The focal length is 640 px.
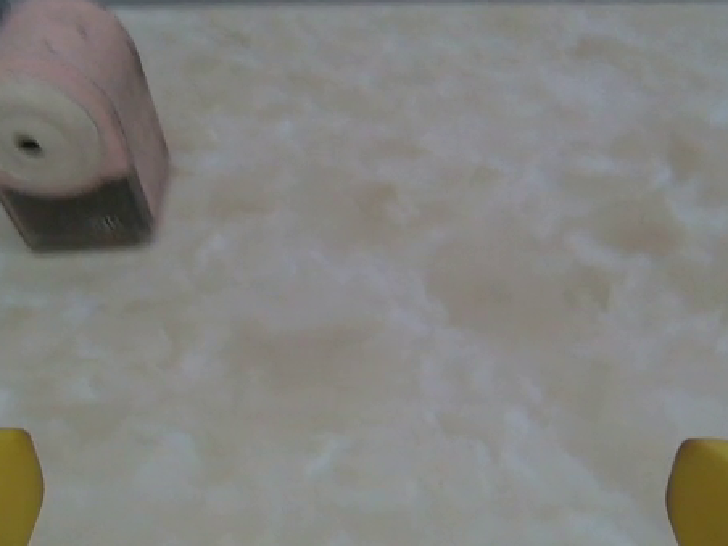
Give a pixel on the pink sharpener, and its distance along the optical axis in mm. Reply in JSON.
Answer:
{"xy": [60, 128], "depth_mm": 213}

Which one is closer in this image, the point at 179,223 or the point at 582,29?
the point at 179,223

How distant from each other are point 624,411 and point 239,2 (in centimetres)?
38.0

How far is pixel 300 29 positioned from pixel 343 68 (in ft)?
0.180

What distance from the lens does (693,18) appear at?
1.246ft

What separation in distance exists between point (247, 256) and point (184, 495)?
0.099m

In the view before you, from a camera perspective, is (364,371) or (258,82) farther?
(258,82)

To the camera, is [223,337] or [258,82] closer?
[223,337]

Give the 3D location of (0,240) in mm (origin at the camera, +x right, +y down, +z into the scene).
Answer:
(-160, -14, 274)

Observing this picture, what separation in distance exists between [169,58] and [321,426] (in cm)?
25.9

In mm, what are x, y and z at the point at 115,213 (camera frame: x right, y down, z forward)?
(-101, -24, 254)

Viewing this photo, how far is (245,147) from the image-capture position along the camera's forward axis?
0.311 m

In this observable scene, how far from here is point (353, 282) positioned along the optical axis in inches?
9.93

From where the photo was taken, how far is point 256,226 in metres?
0.274

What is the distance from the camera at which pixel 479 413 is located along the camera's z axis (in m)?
0.214

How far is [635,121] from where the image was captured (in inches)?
12.37

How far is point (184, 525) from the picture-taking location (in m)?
0.192

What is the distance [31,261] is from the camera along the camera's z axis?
10.43 inches
